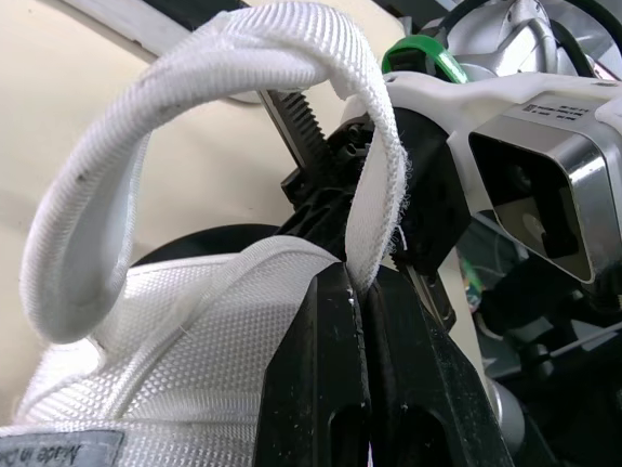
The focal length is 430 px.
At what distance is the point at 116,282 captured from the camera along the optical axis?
8.8 cm

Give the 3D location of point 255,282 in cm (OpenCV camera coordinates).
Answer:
(-1.3, 1.2, 10.3)

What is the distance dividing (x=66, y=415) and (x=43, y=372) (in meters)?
0.016

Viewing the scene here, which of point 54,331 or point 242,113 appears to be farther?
point 242,113

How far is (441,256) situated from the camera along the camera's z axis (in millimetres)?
142

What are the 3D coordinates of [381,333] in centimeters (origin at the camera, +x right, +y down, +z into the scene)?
(1.1, 1.6, 6.9)

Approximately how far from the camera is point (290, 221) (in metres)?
0.138

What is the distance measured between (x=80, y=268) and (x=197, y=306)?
30 millimetres

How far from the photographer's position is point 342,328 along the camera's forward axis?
6.9cm

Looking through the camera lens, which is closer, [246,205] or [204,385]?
[204,385]

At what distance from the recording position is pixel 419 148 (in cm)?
13.1

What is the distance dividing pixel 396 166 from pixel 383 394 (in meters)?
0.038

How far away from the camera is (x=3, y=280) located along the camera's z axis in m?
0.128

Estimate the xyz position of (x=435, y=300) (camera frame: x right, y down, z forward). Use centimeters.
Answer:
(4.5, 2.4, 15.1)

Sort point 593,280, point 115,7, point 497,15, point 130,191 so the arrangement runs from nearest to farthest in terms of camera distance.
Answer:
point 130,191
point 593,280
point 497,15
point 115,7

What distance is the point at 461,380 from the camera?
0.062 metres

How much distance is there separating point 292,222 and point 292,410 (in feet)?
0.283

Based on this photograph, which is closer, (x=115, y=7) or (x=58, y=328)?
(x=58, y=328)

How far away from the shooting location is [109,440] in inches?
2.96

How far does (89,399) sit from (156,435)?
0.017 meters

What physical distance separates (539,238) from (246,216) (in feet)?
0.416

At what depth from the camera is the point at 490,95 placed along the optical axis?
4.76 inches

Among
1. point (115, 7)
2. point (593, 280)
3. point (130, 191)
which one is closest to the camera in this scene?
point (130, 191)
